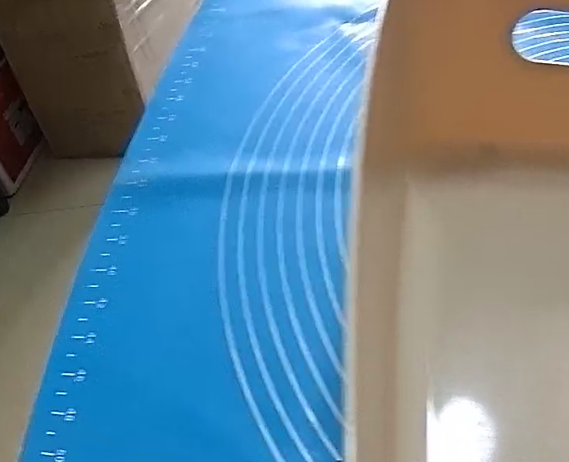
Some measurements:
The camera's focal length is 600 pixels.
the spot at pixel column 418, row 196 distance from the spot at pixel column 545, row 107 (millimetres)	82
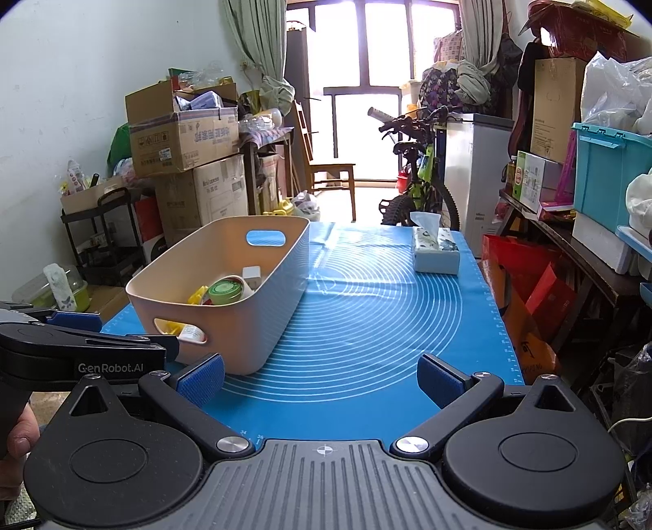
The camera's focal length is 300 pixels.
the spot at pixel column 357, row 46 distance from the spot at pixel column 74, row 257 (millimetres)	3204
